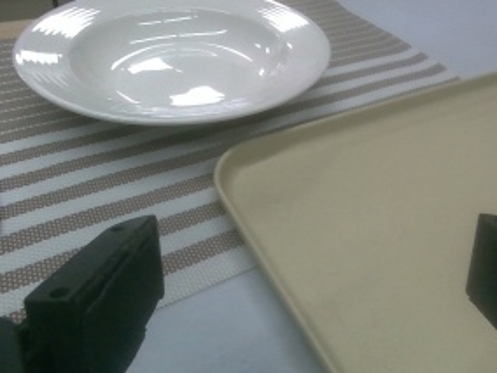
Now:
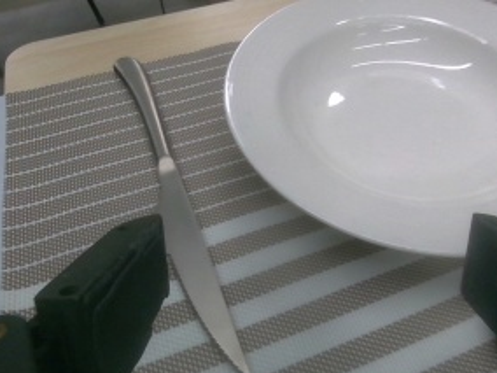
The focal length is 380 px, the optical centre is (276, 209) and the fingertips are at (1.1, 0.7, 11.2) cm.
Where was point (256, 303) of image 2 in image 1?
[23, 189]
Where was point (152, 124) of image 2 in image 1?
out of view
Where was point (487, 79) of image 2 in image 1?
[238, 37]
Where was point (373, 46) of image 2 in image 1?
[154, 23]
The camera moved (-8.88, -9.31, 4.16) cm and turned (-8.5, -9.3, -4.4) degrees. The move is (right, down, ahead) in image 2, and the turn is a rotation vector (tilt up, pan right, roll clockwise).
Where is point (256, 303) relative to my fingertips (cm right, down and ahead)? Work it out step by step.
Match in image 1: (23, 189)
Lens distortion: small
Corrected for the turn = (23, 189) rotated by (8.5, 9.3, 4.4) degrees = (104, 120)
Parallax in y = 120 − 303 = -183 px
Pixels from centre = 120 − 209 = -89 px
Depth = (focal length × move down − pixels from centre × move ahead) ÷ parallax = (380 × (-9.31) − (-89) × 4.16) ÷ (-183) = (-3537.8 − (-370.24)) ÷ (-183) = -3167.56 ÷ (-183) = 17.3 cm
Right of the camera = (x − centre x) × depth ÷ focal length = (256 − 276) × 17.3 ÷ 380 = -0.9 cm
Down from the camera = (y − centre y) × depth ÷ focal length = (303 − 209) × 17.3 ÷ 380 = 4.3 cm
Offset = (right, down, depth) − fingertips = (-0.9, 4.3, 17.3) − (1.1, 0.7, 11.2) = (-2.0, 3.6, 6.1) cm
Between the fingers? no
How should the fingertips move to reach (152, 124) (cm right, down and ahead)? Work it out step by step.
Match in image 1: out of view, so can't triangulate
Depth ≈ 23.4 cm
Right of the camera = (x − centre x) × depth ÷ focal length = (152 − 276) × 23.4 ÷ 380 = -7.6 cm
Down from the camera = (y − centre y) × depth ÷ focal length = (124 − 209) × 23.4 ÷ 380 = -5.2 cm
Offset = (right, down, depth) − fingertips = (-7.6, -5.2, 23.4) − (1.1, 0.7, 11.2) = (-8.7, -5.9, 12.2) cm
Between the fingers? no
